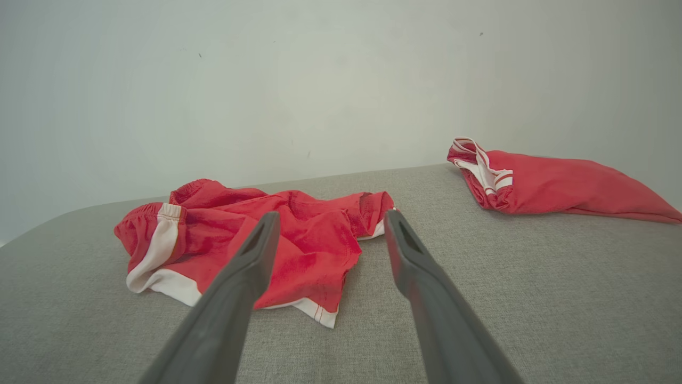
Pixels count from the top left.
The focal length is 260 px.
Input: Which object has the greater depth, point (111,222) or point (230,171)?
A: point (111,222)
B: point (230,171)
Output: B
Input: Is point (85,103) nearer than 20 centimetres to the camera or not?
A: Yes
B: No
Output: B
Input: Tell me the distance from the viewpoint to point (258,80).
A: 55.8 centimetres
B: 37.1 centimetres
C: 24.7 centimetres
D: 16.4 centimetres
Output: A
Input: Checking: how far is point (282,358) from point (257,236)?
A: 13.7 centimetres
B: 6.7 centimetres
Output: A
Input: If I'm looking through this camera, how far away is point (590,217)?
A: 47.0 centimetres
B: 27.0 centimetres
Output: B
